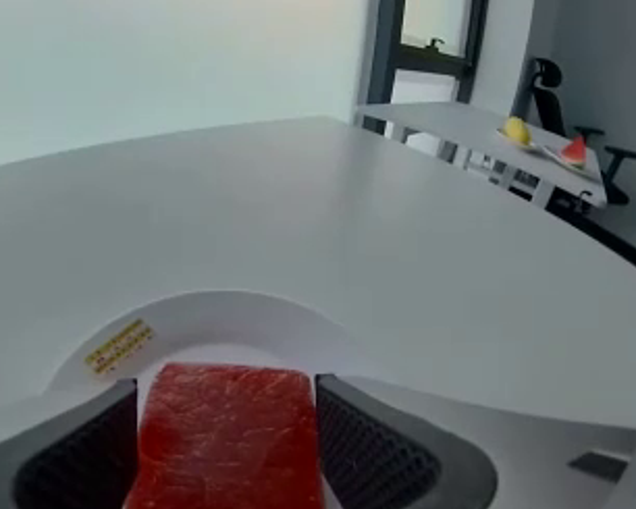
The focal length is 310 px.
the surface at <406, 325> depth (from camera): 206 mm
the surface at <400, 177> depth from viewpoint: 392 mm
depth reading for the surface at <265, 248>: 240 mm
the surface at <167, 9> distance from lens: 545 mm
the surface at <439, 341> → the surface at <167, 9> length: 823 mm
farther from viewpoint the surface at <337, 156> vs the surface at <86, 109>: The surface at <86, 109>
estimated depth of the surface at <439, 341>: 200 mm
